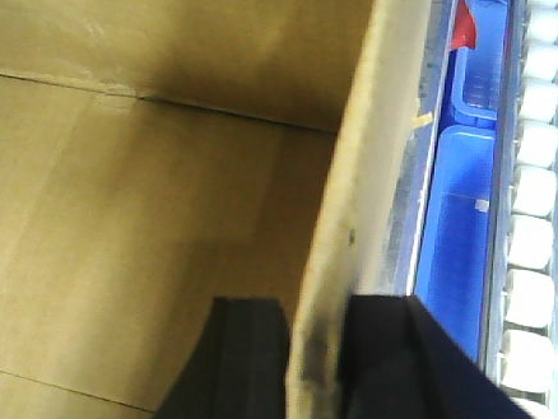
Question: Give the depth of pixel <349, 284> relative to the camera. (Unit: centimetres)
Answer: 10.7

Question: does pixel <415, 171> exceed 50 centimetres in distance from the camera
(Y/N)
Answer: N

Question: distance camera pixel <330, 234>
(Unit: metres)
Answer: 0.099

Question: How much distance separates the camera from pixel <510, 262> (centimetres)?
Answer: 38.0

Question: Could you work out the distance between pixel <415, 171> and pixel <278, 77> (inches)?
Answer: 4.4

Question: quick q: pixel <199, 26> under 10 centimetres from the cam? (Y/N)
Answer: N

